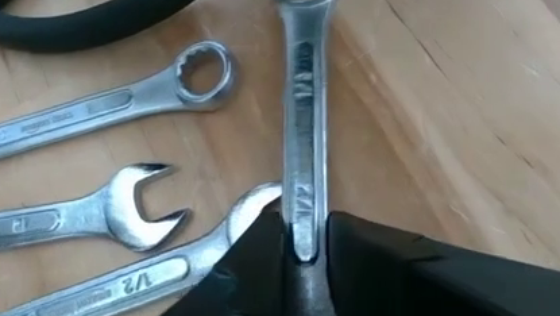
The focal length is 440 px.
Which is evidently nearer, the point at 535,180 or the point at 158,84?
the point at 535,180

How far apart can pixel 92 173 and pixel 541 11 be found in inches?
5.03

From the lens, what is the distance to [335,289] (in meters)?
0.096

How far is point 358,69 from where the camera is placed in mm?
117

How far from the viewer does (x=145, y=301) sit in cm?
10.7

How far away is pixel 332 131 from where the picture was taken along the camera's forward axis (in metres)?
0.113

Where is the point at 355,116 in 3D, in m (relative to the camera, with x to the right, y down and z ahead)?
(0.019, -0.011, 0.113)

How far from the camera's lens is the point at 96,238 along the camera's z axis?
0.378 feet

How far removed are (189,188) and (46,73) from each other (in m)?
0.061

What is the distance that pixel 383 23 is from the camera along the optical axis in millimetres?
119

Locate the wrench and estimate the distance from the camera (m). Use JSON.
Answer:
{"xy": [301, 112], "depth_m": 0.114}

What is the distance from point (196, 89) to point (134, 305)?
0.060 metres

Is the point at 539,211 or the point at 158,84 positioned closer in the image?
the point at 539,211

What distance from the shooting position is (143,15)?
129mm

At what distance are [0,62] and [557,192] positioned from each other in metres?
0.161

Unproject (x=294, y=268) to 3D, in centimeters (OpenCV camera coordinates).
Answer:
(0.3, 2.5, 10.0)

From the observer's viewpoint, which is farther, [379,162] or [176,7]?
[176,7]

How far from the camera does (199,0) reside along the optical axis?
132mm
